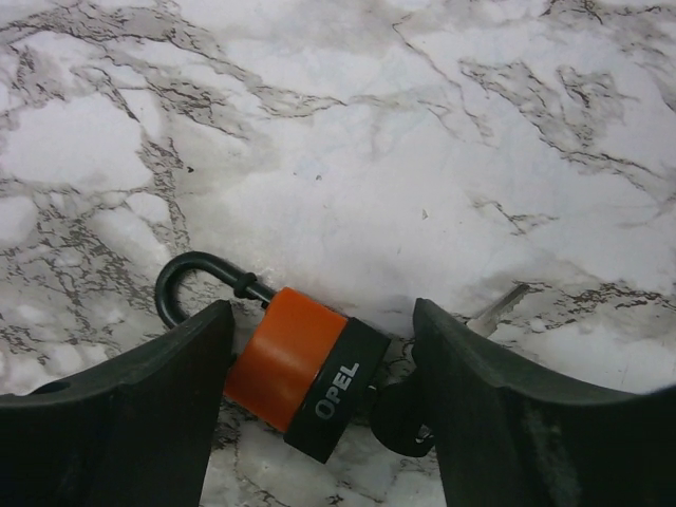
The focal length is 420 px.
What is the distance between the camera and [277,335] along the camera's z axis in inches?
5.31

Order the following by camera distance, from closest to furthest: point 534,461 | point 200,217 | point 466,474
point 534,461 < point 466,474 < point 200,217

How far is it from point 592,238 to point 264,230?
13.0 centimetres

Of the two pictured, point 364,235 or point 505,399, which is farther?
point 364,235

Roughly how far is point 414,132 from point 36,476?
0.507ft

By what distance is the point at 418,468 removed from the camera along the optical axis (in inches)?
6.00

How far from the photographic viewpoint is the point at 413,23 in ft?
0.566

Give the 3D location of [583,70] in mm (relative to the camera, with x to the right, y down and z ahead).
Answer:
(103, -79, 173)

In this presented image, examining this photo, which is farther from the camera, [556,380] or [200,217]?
[200,217]

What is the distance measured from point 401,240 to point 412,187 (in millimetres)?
22

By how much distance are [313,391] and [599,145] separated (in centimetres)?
15.1

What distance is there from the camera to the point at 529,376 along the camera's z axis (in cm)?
8.0

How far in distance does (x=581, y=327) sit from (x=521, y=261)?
0.114 ft

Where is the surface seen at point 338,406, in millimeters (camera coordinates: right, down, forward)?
(-1, 47, 130)

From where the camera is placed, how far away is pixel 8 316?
15.2 cm

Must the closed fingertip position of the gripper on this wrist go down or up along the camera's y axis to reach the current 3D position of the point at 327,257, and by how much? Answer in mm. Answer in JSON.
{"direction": "up", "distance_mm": 19}

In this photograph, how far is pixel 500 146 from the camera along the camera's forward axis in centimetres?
16.8

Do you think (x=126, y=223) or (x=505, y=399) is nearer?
(x=505, y=399)

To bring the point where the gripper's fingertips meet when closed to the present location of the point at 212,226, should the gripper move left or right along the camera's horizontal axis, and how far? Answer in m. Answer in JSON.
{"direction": "left", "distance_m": 0.043}

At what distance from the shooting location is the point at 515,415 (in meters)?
0.067

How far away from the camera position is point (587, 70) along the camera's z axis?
0.174 meters

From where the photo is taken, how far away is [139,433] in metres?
0.075

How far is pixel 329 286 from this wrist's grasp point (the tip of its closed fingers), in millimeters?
12

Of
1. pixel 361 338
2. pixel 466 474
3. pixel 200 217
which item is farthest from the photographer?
pixel 200 217

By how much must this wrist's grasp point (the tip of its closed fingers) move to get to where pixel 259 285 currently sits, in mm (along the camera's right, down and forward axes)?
(-24, -9, 4)

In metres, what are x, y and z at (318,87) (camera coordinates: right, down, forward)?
(-0.009, -0.068, 0.168)

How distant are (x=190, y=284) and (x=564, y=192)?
0.499ft
